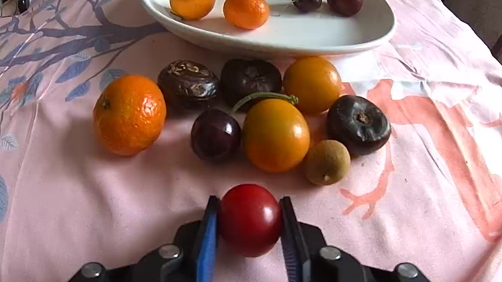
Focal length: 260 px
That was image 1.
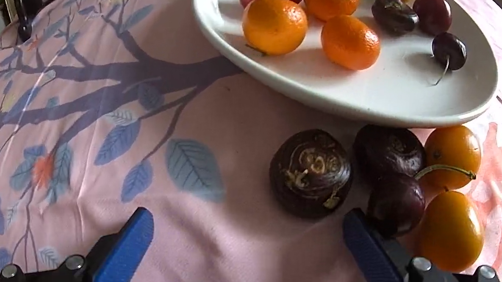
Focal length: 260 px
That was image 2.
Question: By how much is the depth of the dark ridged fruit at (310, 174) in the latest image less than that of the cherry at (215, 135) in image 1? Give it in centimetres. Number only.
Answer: 2.0

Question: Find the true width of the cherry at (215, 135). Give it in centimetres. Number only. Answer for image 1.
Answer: 2.5

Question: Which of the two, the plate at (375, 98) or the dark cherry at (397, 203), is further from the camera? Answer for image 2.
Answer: plate

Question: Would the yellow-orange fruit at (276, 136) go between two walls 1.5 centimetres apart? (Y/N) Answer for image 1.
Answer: N

